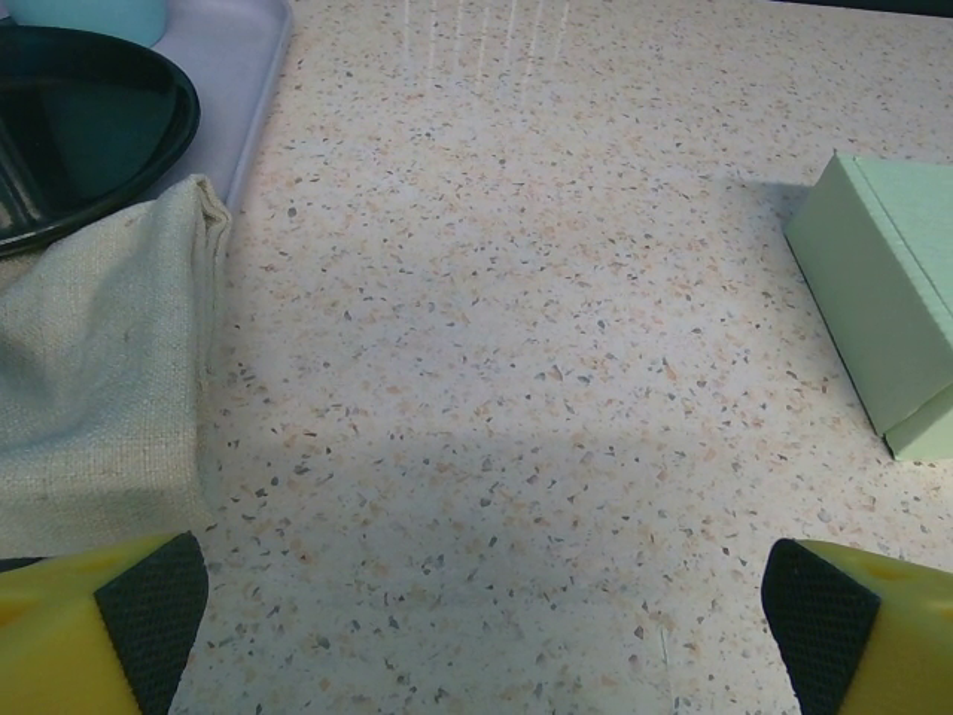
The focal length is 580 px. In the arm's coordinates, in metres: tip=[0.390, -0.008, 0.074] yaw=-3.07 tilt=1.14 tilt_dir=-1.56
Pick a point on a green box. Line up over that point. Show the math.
Green box: at (892, 298)
Where the gripper would land: (453, 650)
Gap right in the image: about 0.138 m
Gap up in the image: about 0.103 m
Image right, in the arm's axes = (cos(yaw), sin(yaw)) = (cos(-3.07), sin(-3.07)) = (-0.997, -0.072)
Image up, in the arm's axes = (-sin(yaw), cos(yaw)) = (0.072, -0.997)
Move = gap right * image right + gap up * image up = 0.138 * (-0.997, -0.072) + 0.103 * (0.072, -0.997) = (-0.130, -0.113) m
Goal = tip + move = (0.390, -0.008) + (-0.130, -0.113) = (0.260, -0.121) m
Distance to move = sqrt((-0.130)^2 + (-0.113)^2) = 0.172 m
Lined up already (within 0.02 m)? 0.172 >= 0.02, so no
